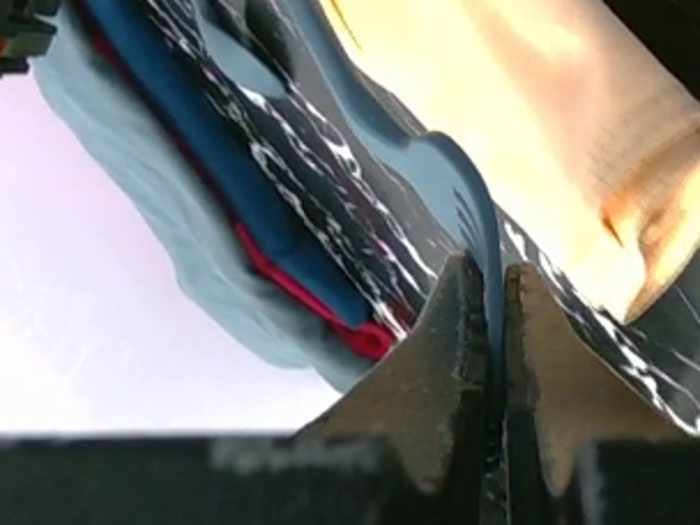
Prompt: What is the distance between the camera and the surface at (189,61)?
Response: 0.494 m

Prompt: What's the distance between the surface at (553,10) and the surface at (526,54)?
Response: 0.012 m

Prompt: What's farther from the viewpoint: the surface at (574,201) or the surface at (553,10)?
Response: The surface at (574,201)

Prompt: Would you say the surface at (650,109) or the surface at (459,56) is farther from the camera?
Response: The surface at (459,56)

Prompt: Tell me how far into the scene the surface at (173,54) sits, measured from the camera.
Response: 0.509 m

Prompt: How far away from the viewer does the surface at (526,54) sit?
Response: 0.159 m

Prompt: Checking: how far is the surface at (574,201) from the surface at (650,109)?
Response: 0.034 m

